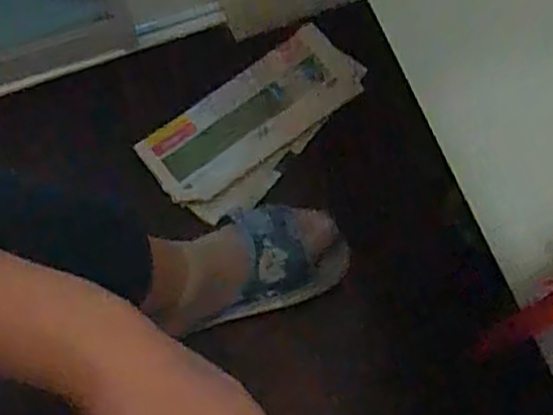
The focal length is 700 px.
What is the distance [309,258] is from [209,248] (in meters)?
0.12

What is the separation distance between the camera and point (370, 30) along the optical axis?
0.91 m

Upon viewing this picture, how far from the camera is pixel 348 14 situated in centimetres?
91.6

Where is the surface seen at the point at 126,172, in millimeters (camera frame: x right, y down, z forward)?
(-177, -41, 827)

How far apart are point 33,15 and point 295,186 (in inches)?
14.05

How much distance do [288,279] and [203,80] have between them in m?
0.34

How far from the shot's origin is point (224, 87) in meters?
0.86

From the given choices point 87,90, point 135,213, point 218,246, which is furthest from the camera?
point 87,90

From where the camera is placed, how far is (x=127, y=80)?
90.8cm

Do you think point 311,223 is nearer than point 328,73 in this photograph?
Yes

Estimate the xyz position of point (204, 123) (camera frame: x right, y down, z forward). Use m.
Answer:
(-0.086, -0.101, 0.842)

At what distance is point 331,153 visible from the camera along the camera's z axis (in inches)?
34.03

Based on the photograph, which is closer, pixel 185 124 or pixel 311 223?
pixel 311 223

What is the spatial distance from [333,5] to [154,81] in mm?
254

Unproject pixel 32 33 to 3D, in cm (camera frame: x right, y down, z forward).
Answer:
(-28.1, -20.0, 81.0)

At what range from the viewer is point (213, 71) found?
948 millimetres

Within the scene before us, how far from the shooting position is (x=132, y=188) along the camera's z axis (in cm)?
82.0

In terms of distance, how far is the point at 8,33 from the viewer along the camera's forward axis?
796 millimetres

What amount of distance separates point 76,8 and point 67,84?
0.367ft

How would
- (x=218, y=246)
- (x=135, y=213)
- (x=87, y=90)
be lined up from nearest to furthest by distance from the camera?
(x=218, y=246)
(x=135, y=213)
(x=87, y=90)

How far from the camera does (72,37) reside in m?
0.83

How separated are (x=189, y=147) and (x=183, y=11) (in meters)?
0.18

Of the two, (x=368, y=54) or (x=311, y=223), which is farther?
(x=368, y=54)
